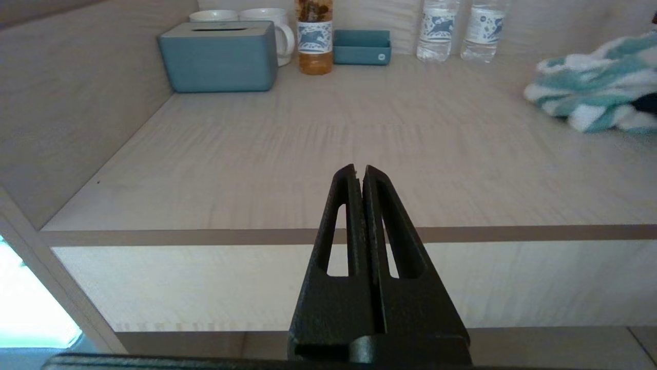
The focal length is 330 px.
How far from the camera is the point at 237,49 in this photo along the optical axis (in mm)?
496

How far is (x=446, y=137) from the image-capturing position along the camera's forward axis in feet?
1.359

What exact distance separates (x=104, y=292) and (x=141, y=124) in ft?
0.757

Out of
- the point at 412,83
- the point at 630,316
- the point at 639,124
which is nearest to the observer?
the point at 630,316

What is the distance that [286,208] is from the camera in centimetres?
31.0

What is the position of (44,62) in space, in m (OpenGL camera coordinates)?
(-0.256, 0.114, -0.296)

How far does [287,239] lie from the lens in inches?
11.32

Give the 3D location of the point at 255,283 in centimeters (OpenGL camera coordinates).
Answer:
(-6.9, -8.9, -31.7)

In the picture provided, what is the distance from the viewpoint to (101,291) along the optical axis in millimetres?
324

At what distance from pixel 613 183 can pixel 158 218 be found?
45.1 cm

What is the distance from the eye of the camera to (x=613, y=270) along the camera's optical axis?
0.306 meters

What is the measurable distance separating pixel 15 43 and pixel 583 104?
602 millimetres

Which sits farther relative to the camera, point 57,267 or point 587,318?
point 587,318

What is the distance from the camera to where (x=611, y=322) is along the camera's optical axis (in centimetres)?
35.6

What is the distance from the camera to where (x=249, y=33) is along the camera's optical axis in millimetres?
495

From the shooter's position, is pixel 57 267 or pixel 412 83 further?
pixel 412 83

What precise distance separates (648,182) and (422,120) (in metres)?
0.248

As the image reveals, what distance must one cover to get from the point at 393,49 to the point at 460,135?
0.365 meters

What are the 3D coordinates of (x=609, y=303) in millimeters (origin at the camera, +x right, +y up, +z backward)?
(288, -117, -336)

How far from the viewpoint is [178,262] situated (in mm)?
300

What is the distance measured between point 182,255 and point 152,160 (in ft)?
0.476

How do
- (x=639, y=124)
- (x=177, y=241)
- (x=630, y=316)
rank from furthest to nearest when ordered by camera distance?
(x=639, y=124) > (x=630, y=316) > (x=177, y=241)

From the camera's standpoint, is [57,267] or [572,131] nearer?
[57,267]
